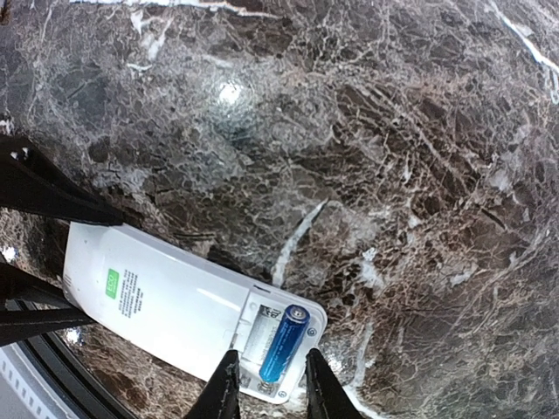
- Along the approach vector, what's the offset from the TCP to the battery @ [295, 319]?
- Close to 22 mm.
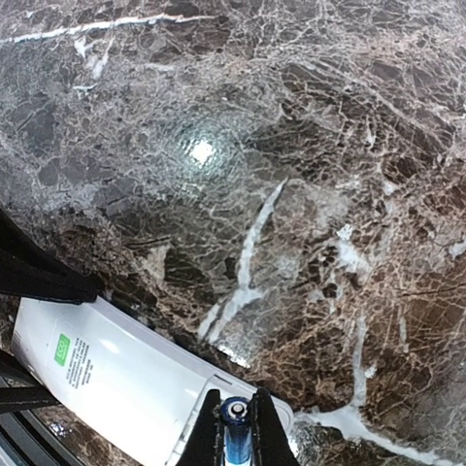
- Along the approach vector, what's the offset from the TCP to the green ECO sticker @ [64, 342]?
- Close to 33 mm.
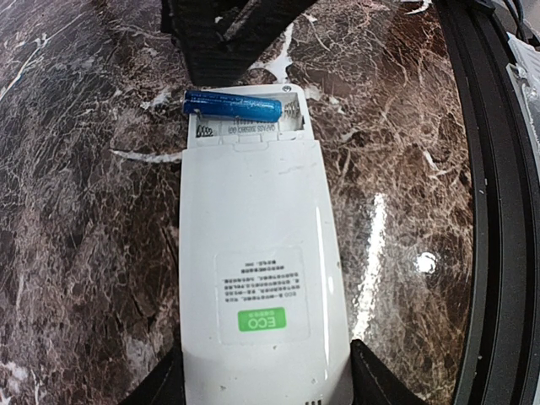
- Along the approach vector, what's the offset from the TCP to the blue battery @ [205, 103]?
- Close to 58 mm.
